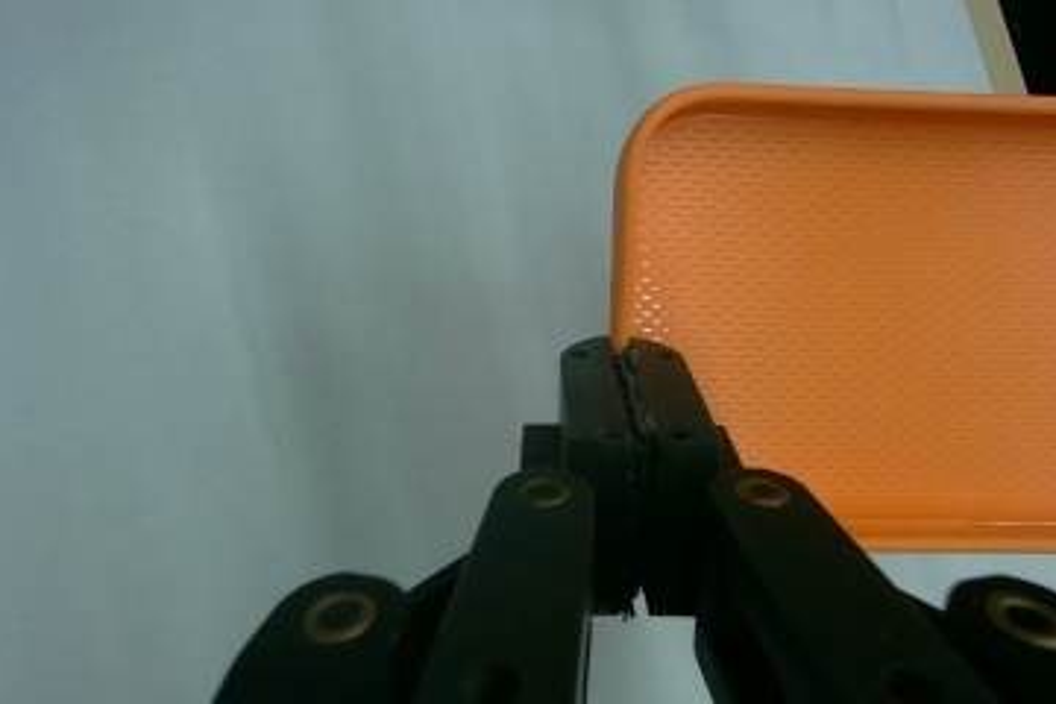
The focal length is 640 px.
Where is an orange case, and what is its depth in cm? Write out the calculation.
Pixel: (902, 253)
Endpoints: (896, 547), (905, 95)
Apparent span = √((905 - 896)² + (547 - 95)²) = 452 px
Physical span ≈ 6.4 cm
Depth = focal length · physical span / apparent span = 640 · 6.4 / 452 = 9.1 cm
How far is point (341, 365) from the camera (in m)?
0.171
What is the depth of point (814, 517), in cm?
6.3
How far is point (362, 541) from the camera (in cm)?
16.4
